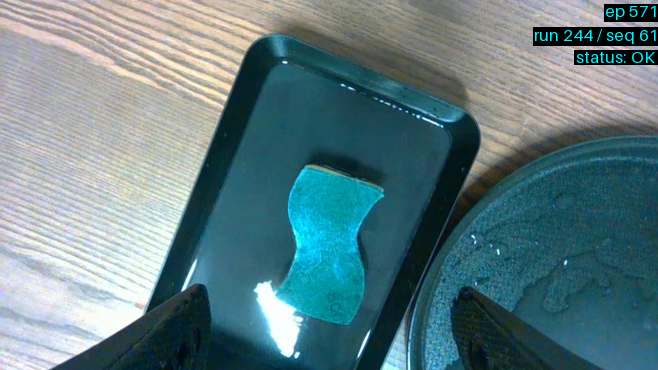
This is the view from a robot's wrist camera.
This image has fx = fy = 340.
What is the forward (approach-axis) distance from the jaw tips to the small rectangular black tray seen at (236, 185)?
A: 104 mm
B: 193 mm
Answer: B
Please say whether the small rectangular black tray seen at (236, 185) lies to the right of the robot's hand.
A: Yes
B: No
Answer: B
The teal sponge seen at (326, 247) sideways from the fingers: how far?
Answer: 4 mm left.
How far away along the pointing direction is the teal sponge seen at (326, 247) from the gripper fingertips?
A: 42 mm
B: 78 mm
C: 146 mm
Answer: C
